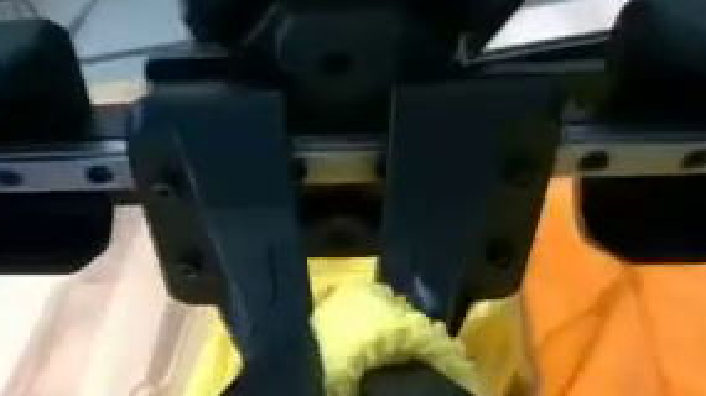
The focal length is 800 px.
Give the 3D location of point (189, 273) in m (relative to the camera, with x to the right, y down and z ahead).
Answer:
(-0.034, 0.015, 0.161)

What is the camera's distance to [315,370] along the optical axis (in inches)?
3.52

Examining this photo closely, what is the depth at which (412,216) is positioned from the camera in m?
0.137

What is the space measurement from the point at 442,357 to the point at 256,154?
0.057 meters

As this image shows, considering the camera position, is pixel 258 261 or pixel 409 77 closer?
pixel 258 261

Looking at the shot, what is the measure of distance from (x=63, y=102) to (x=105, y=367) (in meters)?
0.380

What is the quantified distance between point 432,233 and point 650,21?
5.6 cm

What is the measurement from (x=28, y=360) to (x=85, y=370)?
1.90 inches

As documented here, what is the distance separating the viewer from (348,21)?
0.154 meters

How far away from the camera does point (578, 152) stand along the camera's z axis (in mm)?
159

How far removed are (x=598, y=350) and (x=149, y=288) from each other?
0.999 feet

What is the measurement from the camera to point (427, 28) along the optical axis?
0.158 meters

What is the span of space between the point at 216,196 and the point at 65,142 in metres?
0.044

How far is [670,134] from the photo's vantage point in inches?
6.31

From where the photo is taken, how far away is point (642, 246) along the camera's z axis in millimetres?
183

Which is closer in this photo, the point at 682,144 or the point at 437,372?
the point at 437,372

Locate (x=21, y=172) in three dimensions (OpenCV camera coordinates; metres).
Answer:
(-0.068, -0.005, 0.158)

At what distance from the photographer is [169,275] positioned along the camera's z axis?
16.2 centimetres

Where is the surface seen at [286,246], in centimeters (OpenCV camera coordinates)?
(-1.2, 0.8, 13.4)

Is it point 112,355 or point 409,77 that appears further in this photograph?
point 112,355

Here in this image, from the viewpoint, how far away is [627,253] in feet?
0.601

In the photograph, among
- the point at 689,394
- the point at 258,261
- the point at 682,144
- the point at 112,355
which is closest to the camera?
the point at 258,261

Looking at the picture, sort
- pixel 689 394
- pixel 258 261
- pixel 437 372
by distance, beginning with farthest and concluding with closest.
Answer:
1. pixel 689 394
2. pixel 258 261
3. pixel 437 372
